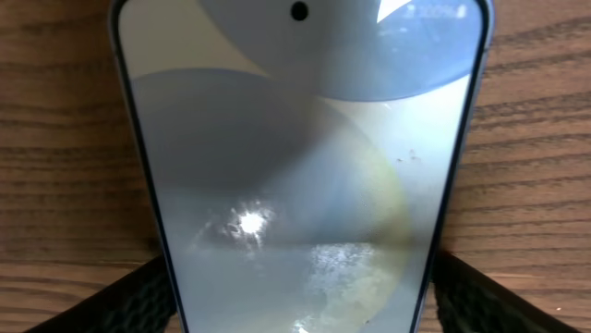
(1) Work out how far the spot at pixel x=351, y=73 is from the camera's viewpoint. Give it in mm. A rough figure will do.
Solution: ~60 millimeters.
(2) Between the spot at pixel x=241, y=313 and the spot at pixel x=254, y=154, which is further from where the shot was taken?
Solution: The spot at pixel x=241, y=313.
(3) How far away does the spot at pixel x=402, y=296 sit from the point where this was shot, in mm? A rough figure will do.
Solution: ~86 millimeters.
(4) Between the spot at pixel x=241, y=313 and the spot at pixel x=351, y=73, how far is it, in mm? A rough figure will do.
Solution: ~75 millimeters.
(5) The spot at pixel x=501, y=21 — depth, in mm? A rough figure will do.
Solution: ~66 millimeters.
